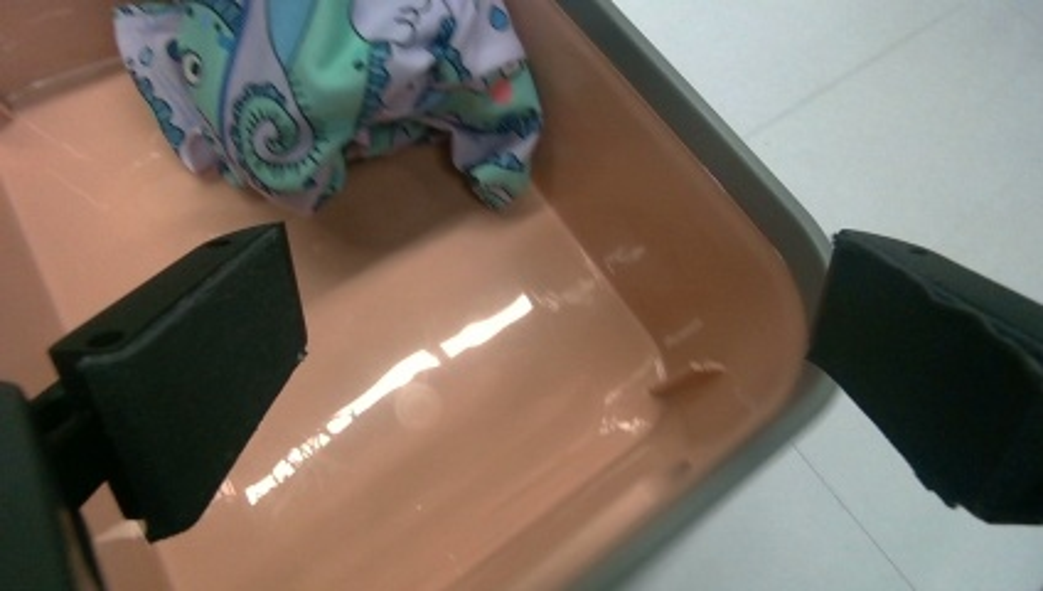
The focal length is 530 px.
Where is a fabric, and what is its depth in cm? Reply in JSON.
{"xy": [291, 84], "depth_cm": 14.2}
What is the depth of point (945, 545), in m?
0.184
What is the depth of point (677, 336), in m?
0.187
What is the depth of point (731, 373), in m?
0.160
